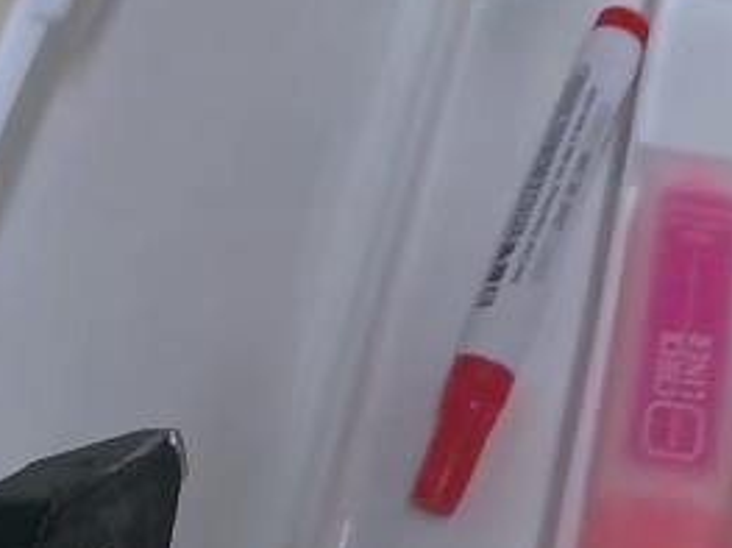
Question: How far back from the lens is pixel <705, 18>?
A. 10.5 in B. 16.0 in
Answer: A

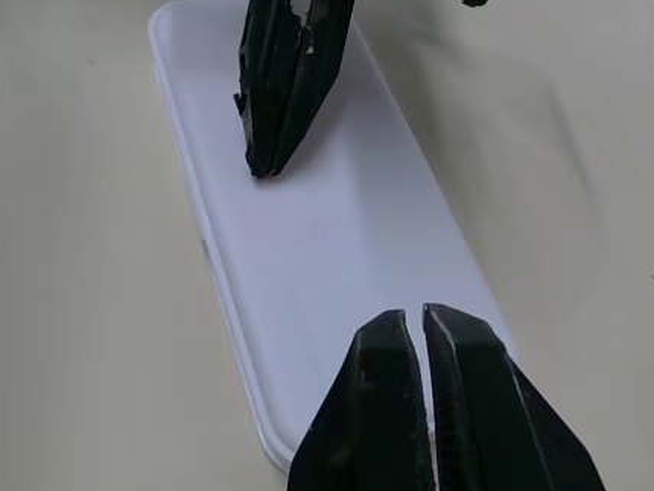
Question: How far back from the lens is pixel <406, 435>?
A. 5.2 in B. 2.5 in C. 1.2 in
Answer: B

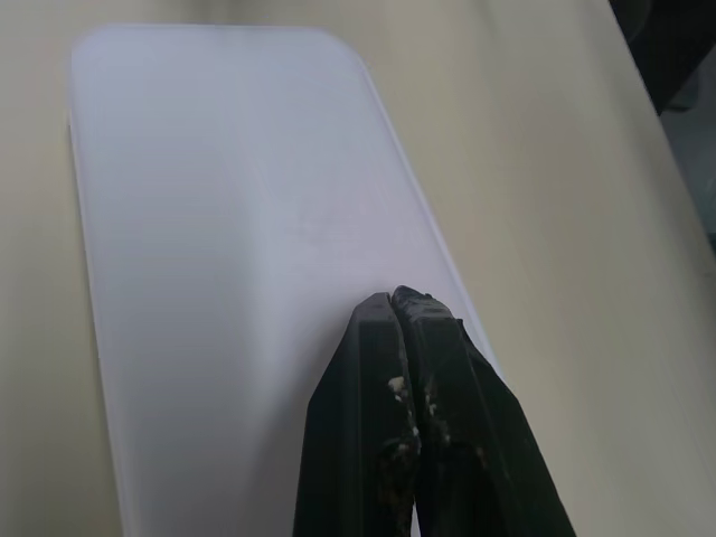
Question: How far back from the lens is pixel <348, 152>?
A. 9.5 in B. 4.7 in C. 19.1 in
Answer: B

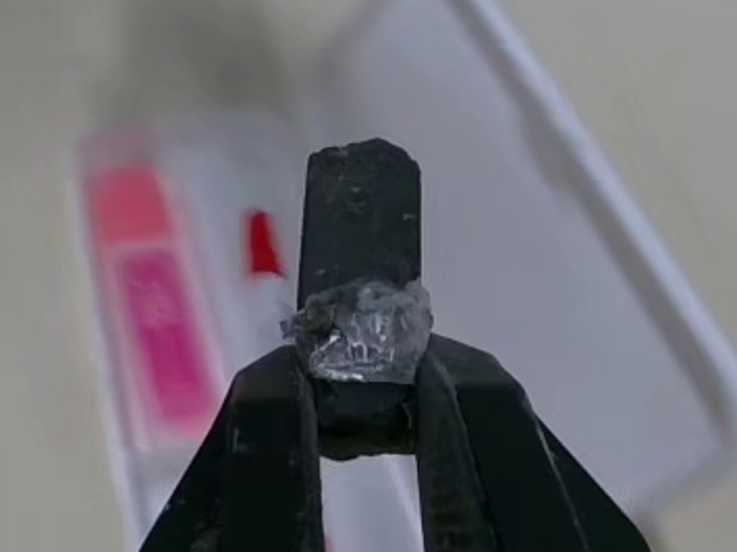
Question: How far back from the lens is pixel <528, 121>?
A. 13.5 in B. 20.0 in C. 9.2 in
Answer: C

